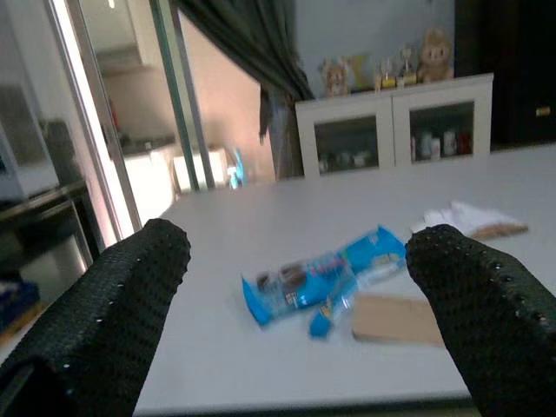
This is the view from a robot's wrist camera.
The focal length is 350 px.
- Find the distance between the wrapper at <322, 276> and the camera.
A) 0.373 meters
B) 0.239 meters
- A
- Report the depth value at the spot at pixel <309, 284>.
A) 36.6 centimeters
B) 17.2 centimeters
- A
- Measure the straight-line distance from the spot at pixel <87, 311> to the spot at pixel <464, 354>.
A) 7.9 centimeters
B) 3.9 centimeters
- A
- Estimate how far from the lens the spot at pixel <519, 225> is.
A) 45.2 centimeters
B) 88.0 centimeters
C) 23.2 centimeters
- A
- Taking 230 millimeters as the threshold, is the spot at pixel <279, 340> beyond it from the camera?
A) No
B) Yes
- B
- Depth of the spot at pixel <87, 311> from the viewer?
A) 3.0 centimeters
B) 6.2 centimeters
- B
